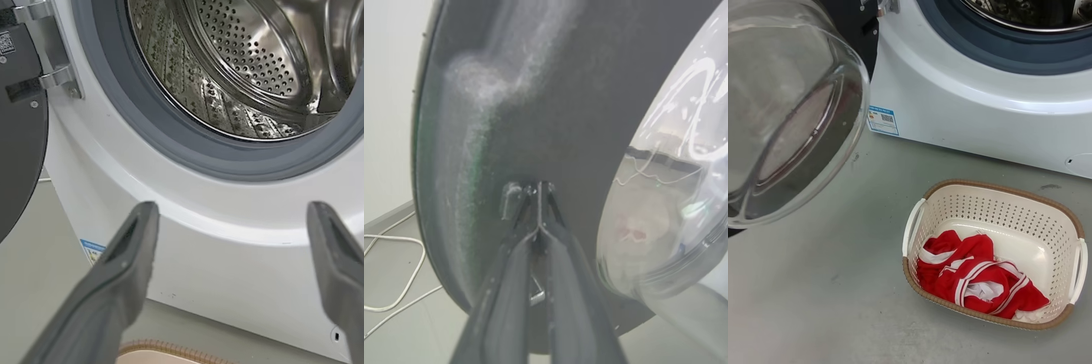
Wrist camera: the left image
### closest to cam between the point at (108, 14) and the point at (351, 326)? Reply in plain English.
The nearer to the camera, of the point at (108, 14) and the point at (351, 326), is the point at (351, 326).

### closest to cam between the hinge located at (44, 35) and the steel drum located at (259, 35)? Reply in plain English.
The nearer to the camera, of the hinge located at (44, 35) and the steel drum located at (259, 35), is the hinge.

### closest to cam between the point at (223, 334) and the point at (257, 230)? Reply in plain English.
The nearer to the camera, of the point at (223, 334) and the point at (257, 230), is the point at (257, 230).

### closest to cam between the point at (72, 276) and the point at (265, 241)? Reply in plain English.
The nearer to the camera, of the point at (72, 276) and the point at (265, 241), is the point at (265, 241).

### Q: distance between the hinge located at (44, 35) and the steel drum located at (259, 35)? Reply in plain English.
The real-world distance between the hinge located at (44, 35) and the steel drum located at (259, 35) is approximately 42.0 centimeters.

### Depth reading at the point at (281, 168)? Reply in plain English.
The estimated depth of the point at (281, 168) from the camera is 40.5 centimeters.

### If you measured straight from the point at (223, 334) to the point at (281, 168) with a ruler, what would you get? Reply in plain English.
The real-world distance between the point at (223, 334) and the point at (281, 168) is approximately 35.2 centimeters.

